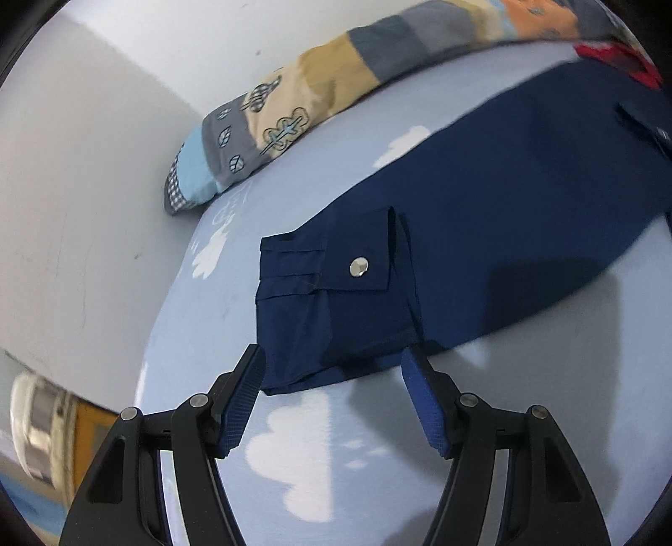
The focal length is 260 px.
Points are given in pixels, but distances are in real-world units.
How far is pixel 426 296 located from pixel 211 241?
44.0 centimetres

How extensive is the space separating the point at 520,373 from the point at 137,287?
66.7 centimetres

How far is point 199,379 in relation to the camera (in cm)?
24.9

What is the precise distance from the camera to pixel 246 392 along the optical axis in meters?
0.089

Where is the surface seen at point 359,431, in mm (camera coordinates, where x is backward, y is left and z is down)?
(-128, -14, 84)

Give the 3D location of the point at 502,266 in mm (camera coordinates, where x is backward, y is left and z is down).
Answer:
(-121, -92, -8)

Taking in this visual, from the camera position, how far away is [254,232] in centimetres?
34.9

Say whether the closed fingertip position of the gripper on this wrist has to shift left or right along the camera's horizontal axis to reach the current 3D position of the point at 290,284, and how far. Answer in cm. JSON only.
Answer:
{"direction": "left", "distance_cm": 3.4}

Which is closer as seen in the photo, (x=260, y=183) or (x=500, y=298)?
(x=500, y=298)

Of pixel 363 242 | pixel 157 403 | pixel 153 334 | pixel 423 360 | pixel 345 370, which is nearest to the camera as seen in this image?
pixel 423 360

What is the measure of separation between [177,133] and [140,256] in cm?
52.4

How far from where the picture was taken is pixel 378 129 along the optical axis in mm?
304

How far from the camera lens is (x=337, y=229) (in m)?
0.203

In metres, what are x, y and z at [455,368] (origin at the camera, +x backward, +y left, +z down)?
(-0.116, -0.061, 0.044)

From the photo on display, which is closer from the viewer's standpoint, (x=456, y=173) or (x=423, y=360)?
(x=423, y=360)

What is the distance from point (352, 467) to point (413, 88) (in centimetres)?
48.1

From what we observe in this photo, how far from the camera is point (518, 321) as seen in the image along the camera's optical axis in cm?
10.5

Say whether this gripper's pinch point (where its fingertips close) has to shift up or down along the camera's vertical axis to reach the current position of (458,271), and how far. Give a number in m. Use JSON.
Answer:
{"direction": "up", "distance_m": 0.040}

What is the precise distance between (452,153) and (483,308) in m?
0.148

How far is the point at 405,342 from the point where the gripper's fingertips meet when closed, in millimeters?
38

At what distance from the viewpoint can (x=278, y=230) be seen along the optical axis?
0.308m

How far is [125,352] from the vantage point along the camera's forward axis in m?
0.409

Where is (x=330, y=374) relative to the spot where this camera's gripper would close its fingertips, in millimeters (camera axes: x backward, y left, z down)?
(-28, 2, 24)

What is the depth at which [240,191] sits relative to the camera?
523 millimetres

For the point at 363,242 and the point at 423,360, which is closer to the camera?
the point at 423,360

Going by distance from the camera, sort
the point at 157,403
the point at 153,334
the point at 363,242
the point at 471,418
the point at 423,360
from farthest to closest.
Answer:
the point at 153,334 > the point at 157,403 > the point at 363,242 > the point at 423,360 > the point at 471,418
